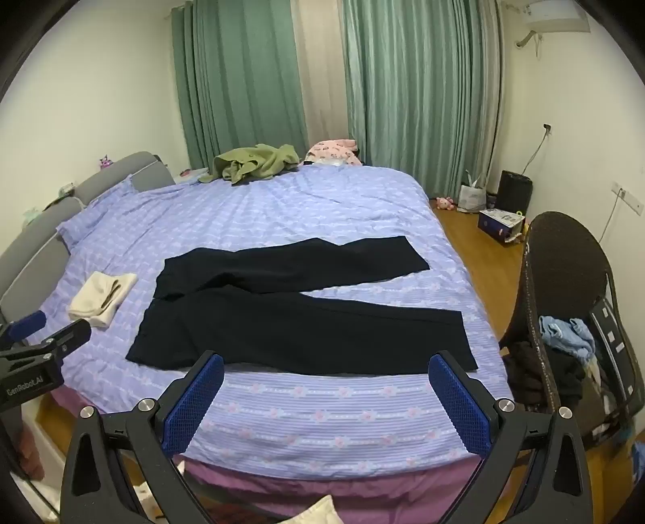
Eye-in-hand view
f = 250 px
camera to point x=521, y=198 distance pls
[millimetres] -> 1784 mm.
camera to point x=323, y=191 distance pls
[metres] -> 1.226 m.
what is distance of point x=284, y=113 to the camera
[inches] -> 78.6 in.
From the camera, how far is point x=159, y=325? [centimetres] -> 57.6 cm.
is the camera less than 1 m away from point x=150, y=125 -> No.
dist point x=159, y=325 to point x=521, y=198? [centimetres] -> 279.6 cm.
